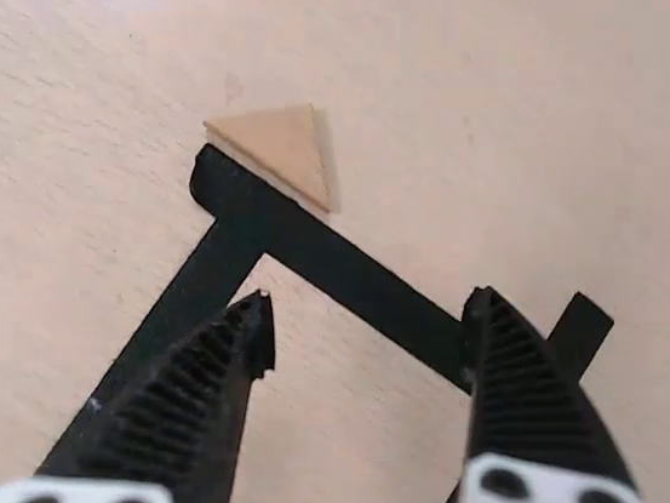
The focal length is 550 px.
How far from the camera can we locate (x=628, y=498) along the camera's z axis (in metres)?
0.08

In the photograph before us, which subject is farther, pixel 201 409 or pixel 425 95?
pixel 425 95

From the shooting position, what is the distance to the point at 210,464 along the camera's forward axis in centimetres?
8.8

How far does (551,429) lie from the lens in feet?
0.29

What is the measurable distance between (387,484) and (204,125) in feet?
0.43

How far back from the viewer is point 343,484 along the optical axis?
183 mm

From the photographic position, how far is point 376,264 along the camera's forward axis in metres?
0.19

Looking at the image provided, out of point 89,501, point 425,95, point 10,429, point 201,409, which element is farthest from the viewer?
point 425,95

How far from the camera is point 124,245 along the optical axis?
171 millimetres

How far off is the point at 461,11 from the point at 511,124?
0.144ft

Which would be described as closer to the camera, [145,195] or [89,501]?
[89,501]

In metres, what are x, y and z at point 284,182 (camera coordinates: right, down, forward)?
(-0.017, -0.023, 0.181)

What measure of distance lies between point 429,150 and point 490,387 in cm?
11.0

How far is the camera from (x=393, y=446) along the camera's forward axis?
0.611ft

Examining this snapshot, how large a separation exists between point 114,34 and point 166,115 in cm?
3.1

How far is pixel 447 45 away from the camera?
0.19 m

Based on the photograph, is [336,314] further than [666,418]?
No

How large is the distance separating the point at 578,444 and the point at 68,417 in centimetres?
14.3

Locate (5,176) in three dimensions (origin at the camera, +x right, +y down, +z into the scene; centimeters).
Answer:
(-10.1, -2.3, 16.5)

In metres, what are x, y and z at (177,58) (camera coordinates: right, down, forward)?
(-0.051, -0.063, 0.176)

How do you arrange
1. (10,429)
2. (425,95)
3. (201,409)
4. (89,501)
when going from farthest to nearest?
(425,95) > (10,429) > (201,409) > (89,501)

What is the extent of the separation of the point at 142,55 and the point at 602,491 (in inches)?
6.62

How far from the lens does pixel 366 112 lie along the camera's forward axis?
0.19 m
